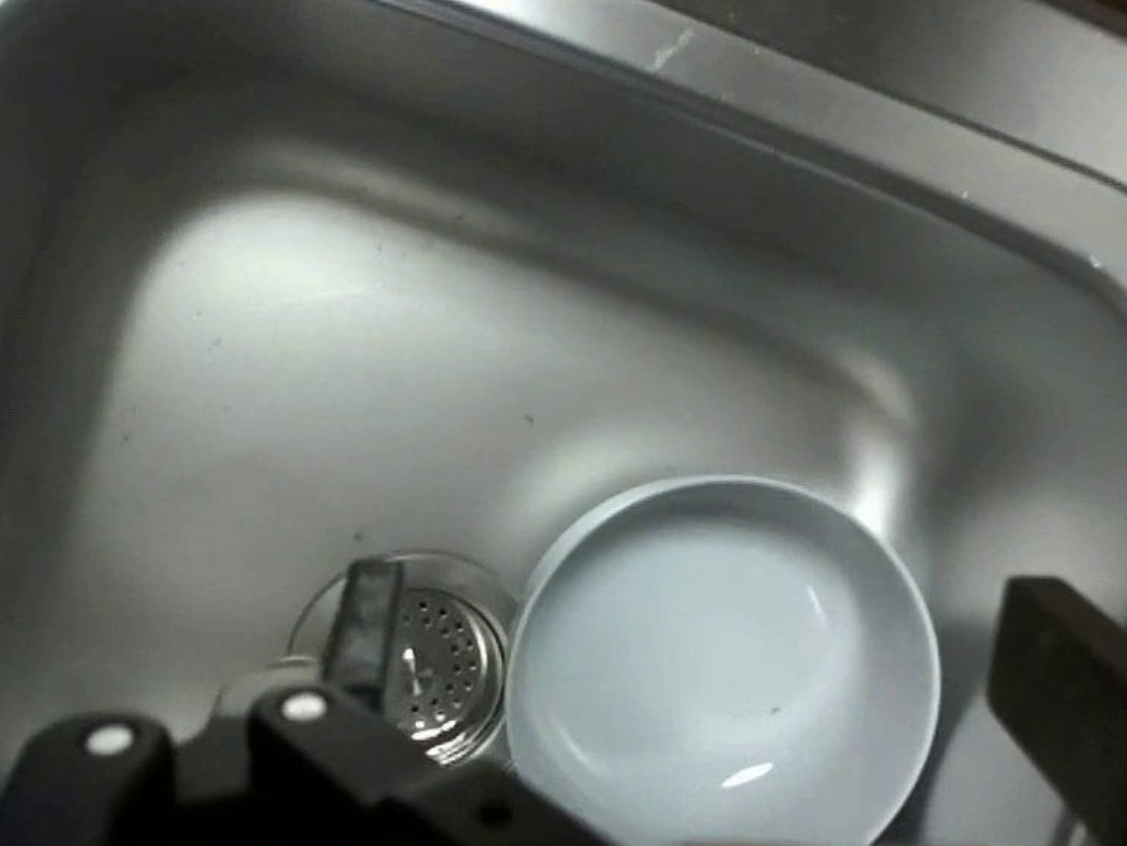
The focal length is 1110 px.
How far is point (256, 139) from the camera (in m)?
0.44
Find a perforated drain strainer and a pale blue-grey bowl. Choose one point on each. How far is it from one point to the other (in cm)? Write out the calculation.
Perforated drain strainer: at (445, 661), depth ~ 49.0 cm
Pale blue-grey bowl: at (719, 670), depth ~ 50.8 cm
Difference in the image plane ~ 12.6 cm
Depth difference = 50.8 - 49.0 = 1.8 cm
Total distance = sqrt(difference in the image plane**2 + depth difference**2) = sqrt(12.6**2 + 1.8**2) = 12.7 cm
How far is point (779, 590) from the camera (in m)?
0.50
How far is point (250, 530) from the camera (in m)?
0.47
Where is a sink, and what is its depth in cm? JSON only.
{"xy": [746, 86], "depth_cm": 33.3}
